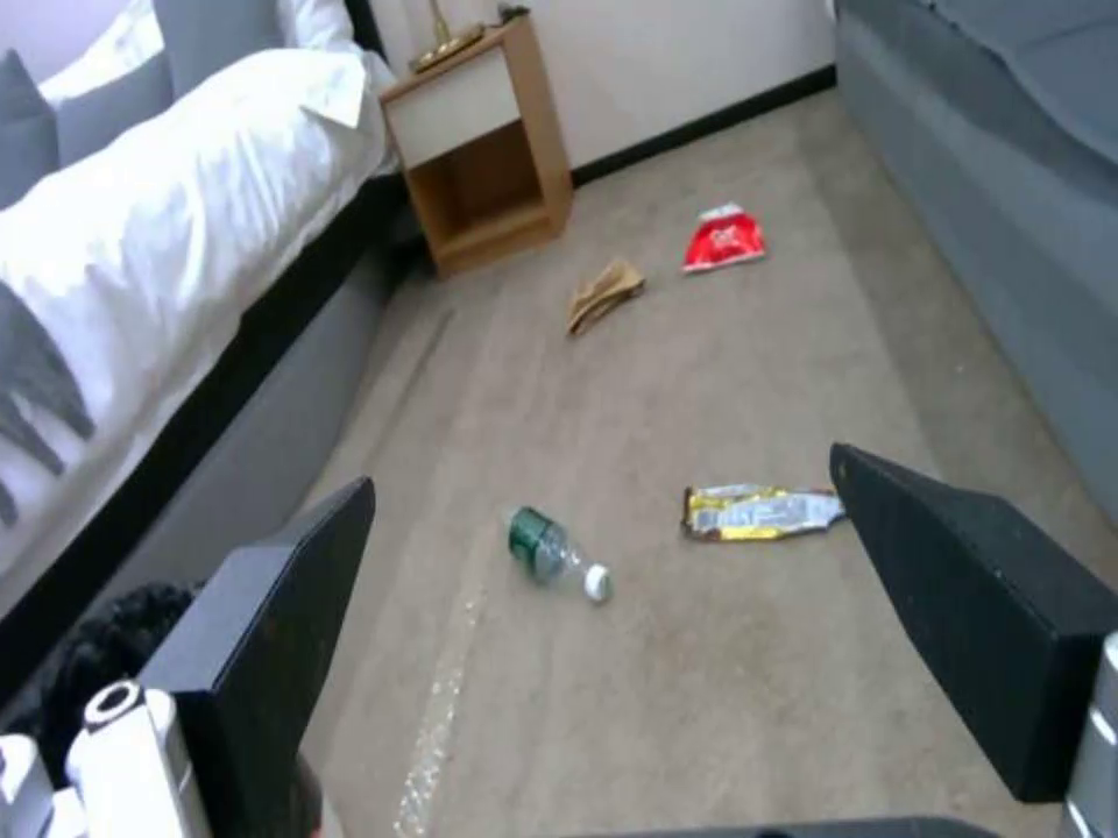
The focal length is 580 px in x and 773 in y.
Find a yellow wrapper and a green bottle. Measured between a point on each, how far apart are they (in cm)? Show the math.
Yellow wrapper: at (757, 513), depth ≈ 71.9 cm
Green bottle: at (547, 552), depth ≈ 75.6 cm
Difference in the image plane ≈ 26.7 cm
Depth difference = 75.6 − 71.9 = 3.7 cm
Total distance = √(difference in the image plane² + depth difference²) = √(26.7² + 3.7²) = 27.0 cm
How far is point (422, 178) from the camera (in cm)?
171.2
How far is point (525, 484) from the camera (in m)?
0.949
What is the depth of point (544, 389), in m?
1.124
